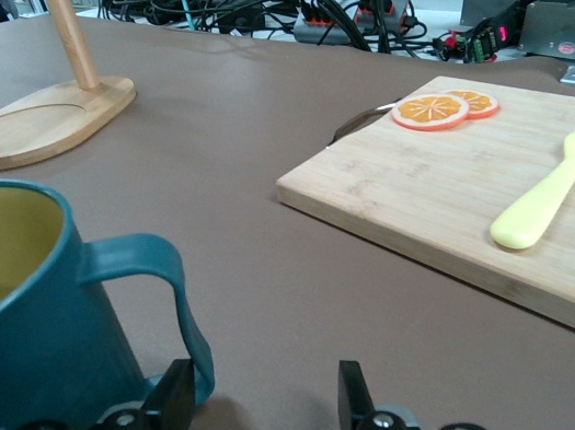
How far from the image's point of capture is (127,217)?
0.294m

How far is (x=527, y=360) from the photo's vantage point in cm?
17.5

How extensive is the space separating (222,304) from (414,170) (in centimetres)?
15.2

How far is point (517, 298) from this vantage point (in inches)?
7.78

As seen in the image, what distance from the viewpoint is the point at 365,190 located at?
0.864 ft

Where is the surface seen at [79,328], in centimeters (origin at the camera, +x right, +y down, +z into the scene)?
(-5.1, 2.8, 10.2)

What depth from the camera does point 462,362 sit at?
0.582 ft

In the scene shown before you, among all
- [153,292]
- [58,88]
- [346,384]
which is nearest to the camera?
[346,384]

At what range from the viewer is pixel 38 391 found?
0.094 metres

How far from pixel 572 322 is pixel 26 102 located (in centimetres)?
54.1

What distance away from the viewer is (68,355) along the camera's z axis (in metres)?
0.098

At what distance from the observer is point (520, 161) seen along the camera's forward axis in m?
0.276

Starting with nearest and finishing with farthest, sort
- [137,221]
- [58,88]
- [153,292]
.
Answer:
1. [153,292]
2. [137,221]
3. [58,88]

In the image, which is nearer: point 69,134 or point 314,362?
point 314,362

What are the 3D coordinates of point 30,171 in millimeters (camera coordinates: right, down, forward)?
(-220, -37, 365)

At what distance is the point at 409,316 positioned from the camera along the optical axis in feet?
0.657

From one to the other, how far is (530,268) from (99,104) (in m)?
0.429

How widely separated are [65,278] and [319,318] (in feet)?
0.429

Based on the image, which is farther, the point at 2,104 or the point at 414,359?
the point at 2,104

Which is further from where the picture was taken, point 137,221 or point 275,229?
point 137,221

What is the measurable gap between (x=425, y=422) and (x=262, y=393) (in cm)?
6.6

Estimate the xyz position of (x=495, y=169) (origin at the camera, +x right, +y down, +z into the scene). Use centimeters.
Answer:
(13.3, -2.9, 27.1)

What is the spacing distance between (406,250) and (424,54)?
1.377 feet
